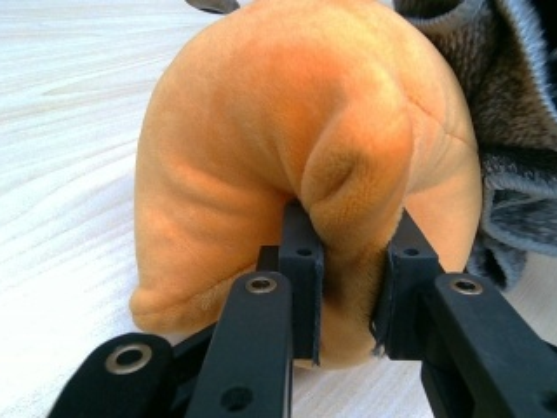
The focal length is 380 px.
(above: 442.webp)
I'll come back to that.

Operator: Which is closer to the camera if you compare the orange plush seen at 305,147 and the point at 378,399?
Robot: the orange plush seen at 305,147
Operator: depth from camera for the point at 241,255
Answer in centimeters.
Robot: 10.4 cm
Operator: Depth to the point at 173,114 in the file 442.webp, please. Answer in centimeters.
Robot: 9.5 cm
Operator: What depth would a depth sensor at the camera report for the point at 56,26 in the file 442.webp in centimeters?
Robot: 26.7 cm
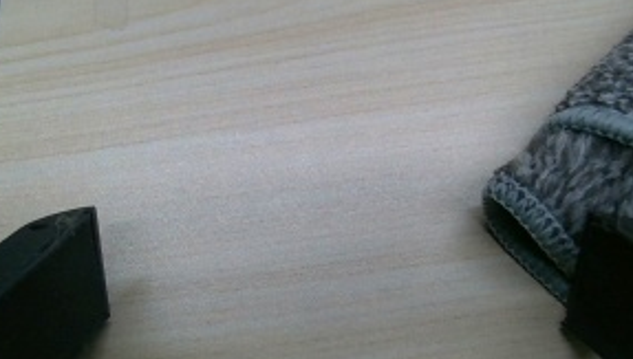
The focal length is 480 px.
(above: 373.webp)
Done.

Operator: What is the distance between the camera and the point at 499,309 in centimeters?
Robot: 9.7 cm
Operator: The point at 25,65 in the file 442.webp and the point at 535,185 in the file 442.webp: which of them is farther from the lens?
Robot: the point at 25,65 in the file 442.webp
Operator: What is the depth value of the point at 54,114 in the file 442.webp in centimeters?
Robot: 21.2 cm
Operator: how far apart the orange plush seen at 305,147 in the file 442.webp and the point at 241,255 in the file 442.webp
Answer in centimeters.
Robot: 3.9 cm
